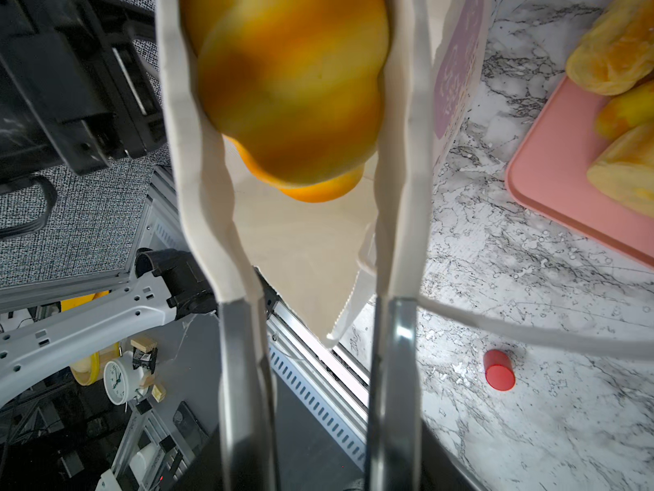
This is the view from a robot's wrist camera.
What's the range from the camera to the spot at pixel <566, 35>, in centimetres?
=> 28.5 cm.
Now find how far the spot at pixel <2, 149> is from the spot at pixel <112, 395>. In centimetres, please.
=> 79.2 cm.
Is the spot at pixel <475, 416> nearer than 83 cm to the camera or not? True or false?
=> True.
